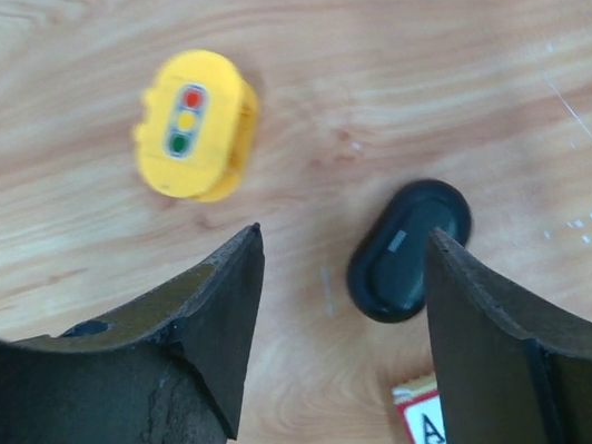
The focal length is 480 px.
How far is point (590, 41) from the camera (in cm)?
23.2
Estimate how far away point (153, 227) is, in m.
0.228
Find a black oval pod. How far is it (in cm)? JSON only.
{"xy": [426, 207], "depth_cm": 20.5}
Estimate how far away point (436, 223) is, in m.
0.203
